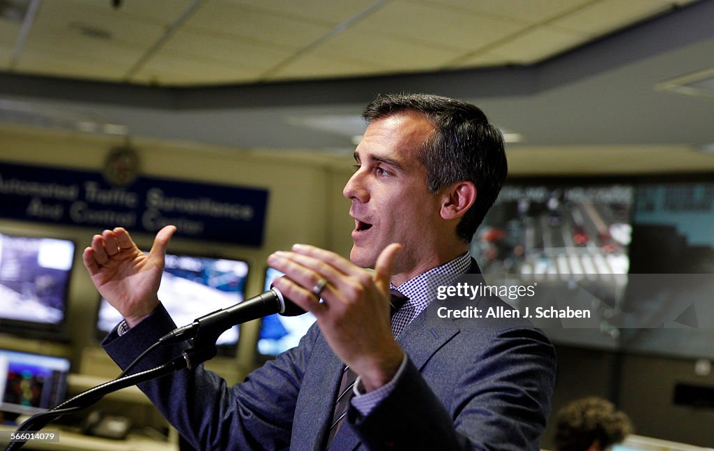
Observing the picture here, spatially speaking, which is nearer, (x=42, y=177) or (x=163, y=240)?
(x=163, y=240)

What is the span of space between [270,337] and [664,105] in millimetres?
3483

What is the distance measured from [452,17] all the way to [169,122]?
104 inches

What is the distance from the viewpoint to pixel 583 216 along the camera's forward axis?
594cm

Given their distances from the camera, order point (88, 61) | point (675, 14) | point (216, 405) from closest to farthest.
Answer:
point (216, 405), point (675, 14), point (88, 61)

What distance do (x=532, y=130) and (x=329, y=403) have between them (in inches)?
137

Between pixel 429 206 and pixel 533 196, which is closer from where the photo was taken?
pixel 429 206

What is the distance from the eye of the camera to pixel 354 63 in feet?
12.9

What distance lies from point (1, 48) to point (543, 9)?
3.02m

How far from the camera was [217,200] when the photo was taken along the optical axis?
645 cm

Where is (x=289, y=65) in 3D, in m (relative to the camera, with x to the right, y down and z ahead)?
(-0.35, -0.83, 4.12)

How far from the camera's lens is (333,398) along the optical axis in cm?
126

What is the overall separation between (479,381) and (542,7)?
2.11 meters

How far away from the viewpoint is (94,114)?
5.20 meters

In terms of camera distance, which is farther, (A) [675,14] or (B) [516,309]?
(A) [675,14]

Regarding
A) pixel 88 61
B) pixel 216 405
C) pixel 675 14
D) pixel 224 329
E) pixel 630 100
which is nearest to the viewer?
pixel 224 329

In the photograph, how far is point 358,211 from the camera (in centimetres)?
131

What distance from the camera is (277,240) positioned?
6.66 m

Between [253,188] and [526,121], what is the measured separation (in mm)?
2940

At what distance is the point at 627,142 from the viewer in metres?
4.55

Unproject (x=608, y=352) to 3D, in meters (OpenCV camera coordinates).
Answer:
(1.84, 0.93, 5.79)

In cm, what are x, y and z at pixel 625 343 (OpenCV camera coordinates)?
(193, 85, 569)

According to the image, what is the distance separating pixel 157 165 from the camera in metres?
6.51
